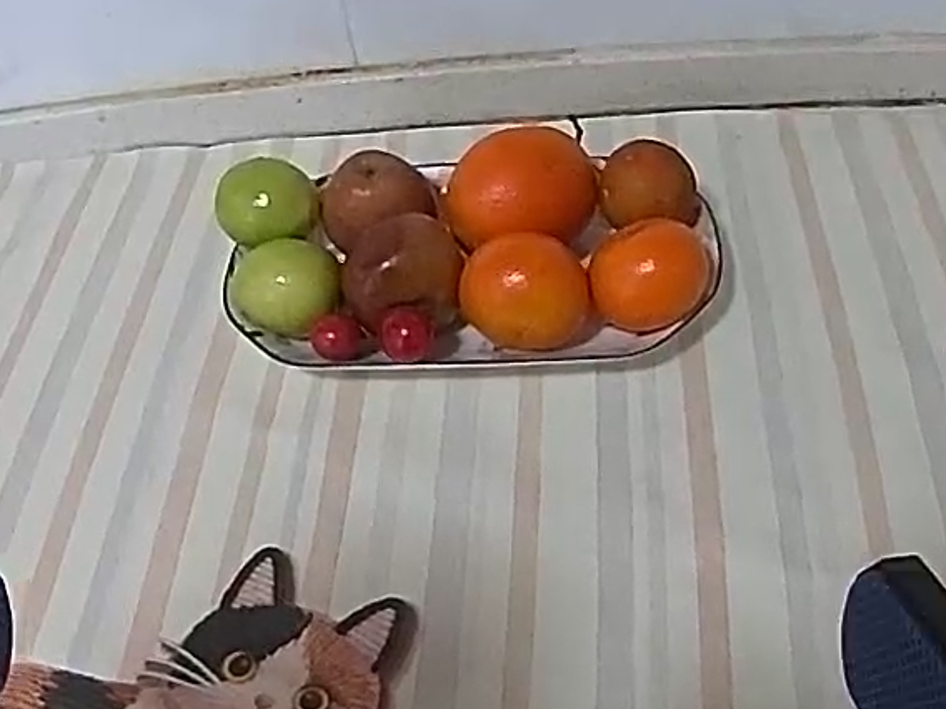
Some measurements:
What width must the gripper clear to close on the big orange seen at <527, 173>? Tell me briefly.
I'd put it at 8.1 cm.
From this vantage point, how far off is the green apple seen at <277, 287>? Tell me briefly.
Estimated at 54.1 cm.
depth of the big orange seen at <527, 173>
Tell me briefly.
Close to 53.8 cm.
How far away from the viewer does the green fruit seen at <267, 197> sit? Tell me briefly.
Its depth is about 57.0 cm.
